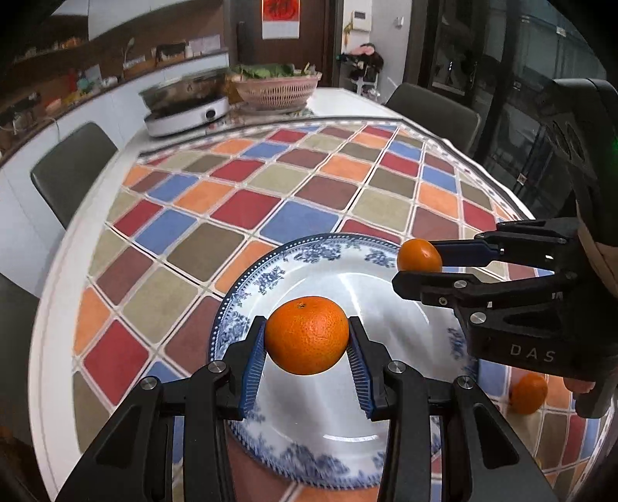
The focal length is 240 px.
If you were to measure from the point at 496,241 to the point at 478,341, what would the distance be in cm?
8.4

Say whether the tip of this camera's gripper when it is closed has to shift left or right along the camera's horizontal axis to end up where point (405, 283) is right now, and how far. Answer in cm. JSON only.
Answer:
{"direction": "right", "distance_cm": 5.8}

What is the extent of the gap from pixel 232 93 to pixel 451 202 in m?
0.62

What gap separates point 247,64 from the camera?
146.6cm

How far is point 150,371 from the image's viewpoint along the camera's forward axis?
0.497 ft

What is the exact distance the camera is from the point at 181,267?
22.0cm

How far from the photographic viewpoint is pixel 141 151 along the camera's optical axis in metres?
0.43

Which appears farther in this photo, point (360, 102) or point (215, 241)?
point (360, 102)

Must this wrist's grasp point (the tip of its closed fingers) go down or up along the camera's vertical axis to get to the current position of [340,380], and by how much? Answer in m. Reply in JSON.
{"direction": "down", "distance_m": 0.051}

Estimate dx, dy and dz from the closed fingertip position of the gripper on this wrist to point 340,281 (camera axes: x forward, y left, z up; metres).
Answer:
(0.078, -0.031, 0.018)

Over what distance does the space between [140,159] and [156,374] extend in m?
0.48

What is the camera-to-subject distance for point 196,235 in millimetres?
249

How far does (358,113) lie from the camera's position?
1.876 feet

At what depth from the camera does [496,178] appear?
1008 mm

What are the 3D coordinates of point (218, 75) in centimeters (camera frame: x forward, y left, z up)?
(41.7, 21.4, 45.5)

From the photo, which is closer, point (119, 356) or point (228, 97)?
point (119, 356)

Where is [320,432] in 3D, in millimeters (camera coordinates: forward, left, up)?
(130, -10, -114)

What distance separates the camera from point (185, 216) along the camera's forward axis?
10.61 inches

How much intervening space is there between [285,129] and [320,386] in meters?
0.48

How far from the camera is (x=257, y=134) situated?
0.44 meters

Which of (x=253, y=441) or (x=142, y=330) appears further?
(x=142, y=330)

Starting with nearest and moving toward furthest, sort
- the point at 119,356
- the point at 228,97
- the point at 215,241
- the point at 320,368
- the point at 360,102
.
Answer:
the point at 320,368 < the point at 119,356 < the point at 215,241 < the point at 228,97 < the point at 360,102

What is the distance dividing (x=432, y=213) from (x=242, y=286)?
25.5cm

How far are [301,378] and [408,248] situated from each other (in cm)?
11.5

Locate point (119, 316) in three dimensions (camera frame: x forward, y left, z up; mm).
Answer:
(179, 188, -54)

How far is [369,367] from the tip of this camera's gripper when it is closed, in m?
0.06

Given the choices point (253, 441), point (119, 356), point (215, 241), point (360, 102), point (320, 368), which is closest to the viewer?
point (320, 368)
